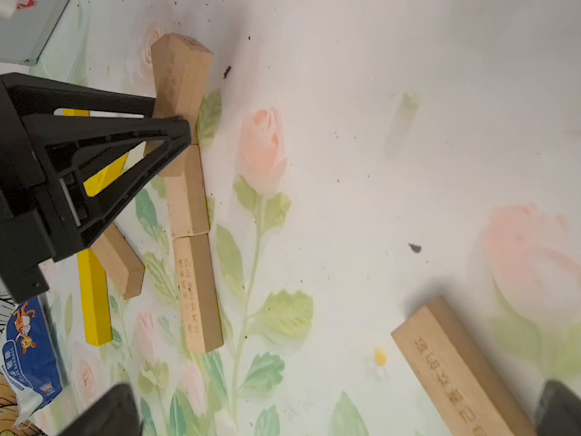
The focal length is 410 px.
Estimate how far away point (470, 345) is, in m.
0.168
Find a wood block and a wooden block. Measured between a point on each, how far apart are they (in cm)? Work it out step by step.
Wood block: at (112, 250), depth: about 36.9 cm
Wooden block: at (490, 425), depth: about 15.5 cm
Gap across the image: about 26.0 cm
Depth gap = 36.9 - 15.5 = 21.4 cm
Distance = sqrt(gap across the image^2 + depth gap^2) = sqrt(26.0^2 + 21.4^2) = 33.7 cm
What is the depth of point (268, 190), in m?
0.252
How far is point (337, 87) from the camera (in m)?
0.213
